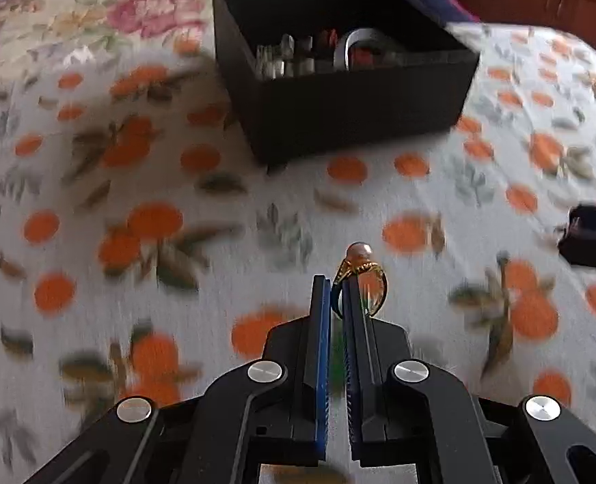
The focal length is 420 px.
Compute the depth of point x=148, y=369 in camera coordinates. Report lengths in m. 0.150 meters.
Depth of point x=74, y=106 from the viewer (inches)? 9.6 inches.
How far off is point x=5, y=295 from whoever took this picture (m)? 0.160 meters.
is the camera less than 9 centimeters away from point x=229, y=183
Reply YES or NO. NO.
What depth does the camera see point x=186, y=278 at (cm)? 17.5 centimeters.
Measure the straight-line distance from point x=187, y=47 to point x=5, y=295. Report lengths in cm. 22.3 centimeters.
